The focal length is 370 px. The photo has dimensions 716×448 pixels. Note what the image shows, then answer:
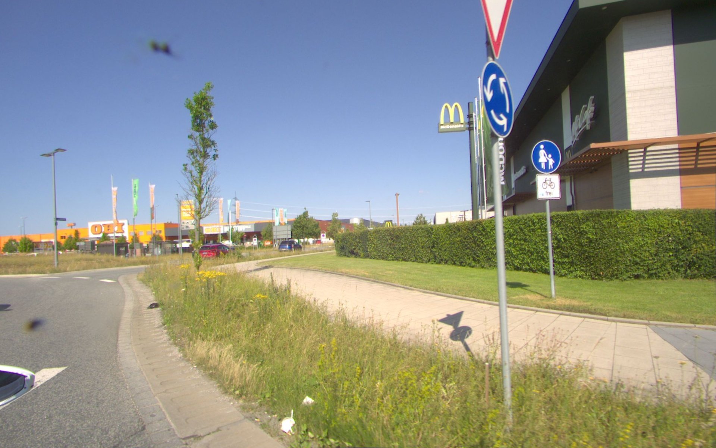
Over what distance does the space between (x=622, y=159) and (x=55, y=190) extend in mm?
29677

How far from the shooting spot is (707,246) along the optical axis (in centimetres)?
827

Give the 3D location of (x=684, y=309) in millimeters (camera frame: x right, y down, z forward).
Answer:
(5301, 1230, 5943)

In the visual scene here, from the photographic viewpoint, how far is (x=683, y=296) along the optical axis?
6.91 meters

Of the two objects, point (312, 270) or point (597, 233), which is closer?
point (597, 233)

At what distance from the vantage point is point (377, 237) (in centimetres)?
1891

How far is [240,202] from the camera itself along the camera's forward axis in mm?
72742

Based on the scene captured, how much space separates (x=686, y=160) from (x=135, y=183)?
50.5 m

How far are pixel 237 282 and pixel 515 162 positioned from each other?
113 feet

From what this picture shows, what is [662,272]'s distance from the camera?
869 cm

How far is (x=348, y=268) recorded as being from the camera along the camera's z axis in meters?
14.1

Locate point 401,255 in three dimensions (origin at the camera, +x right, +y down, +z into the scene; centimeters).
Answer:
(202, 112, 1714)

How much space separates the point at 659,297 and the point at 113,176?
4945 cm

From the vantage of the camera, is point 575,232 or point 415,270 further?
point 415,270

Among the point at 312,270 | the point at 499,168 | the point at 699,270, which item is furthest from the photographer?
the point at 499,168

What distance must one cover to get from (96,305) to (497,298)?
867 centimetres

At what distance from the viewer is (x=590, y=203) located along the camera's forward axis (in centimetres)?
1762

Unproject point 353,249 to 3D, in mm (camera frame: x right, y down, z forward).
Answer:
(-306, 1087, 21865)

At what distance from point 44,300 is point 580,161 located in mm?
19168

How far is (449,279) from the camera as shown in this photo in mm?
10247

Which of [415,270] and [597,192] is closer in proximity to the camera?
[415,270]

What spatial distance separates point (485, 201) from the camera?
82.3 ft

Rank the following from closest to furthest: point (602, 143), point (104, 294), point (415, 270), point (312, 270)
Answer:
1. point (104, 294)
2. point (415, 270)
3. point (312, 270)
4. point (602, 143)
